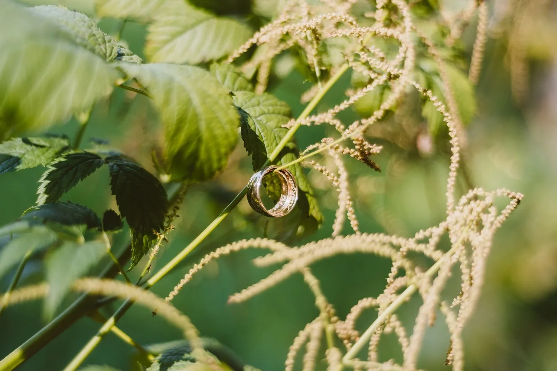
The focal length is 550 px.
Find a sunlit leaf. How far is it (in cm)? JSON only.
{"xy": [190, 118], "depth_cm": 19.1}
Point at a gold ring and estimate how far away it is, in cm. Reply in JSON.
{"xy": [284, 195], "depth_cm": 24.8}
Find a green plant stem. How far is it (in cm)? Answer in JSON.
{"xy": [394, 307], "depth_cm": 21.2}
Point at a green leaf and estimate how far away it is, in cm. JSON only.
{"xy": [268, 140], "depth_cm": 24.2}
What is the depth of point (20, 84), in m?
0.16
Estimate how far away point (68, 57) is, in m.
0.17
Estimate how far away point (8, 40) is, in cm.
16.3
